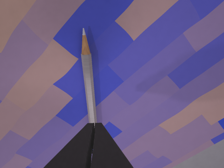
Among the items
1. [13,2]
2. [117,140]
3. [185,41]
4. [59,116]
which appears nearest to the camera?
[13,2]

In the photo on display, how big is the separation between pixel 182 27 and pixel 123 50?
57 millimetres

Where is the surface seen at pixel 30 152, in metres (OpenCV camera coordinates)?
(-0.112, 0.094, 0.199)

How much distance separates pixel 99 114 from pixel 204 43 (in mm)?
134

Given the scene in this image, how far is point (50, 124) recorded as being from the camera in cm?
17.7

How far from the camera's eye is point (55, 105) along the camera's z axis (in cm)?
16.4

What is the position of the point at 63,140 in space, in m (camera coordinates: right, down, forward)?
(-0.064, 0.074, 0.191)

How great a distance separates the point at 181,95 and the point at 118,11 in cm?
11.6

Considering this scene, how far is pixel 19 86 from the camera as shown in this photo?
15.1cm

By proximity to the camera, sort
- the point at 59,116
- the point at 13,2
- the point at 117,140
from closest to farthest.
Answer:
the point at 13,2 < the point at 59,116 < the point at 117,140

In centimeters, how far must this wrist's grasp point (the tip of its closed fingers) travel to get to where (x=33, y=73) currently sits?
8.3

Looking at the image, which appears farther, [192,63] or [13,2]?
[192,63]

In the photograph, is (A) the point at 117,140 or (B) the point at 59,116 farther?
(A) the point at 117,140

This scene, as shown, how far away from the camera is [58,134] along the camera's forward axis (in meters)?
0.19

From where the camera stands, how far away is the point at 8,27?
0.408 feet

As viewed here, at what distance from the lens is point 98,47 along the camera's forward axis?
0.447 ft

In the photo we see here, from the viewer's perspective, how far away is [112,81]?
15.4 centimetres

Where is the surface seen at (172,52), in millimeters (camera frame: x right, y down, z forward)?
(60, -31, 143)

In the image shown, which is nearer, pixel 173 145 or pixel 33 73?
pixel 33 73

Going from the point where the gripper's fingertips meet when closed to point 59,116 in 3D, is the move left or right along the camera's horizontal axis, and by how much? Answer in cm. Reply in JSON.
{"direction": "left", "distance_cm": 4.8}

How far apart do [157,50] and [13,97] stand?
6.26 inches

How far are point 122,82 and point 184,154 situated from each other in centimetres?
16.1

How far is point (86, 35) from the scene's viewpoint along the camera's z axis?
131mm

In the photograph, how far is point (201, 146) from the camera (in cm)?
21.3

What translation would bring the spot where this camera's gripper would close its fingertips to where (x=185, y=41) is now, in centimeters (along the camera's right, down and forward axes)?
(8.4, -7.5, 2.0)

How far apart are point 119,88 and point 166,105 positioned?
0.06 meters

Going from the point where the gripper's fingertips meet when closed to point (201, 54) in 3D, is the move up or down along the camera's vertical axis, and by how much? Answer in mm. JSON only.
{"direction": "up", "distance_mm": 64}
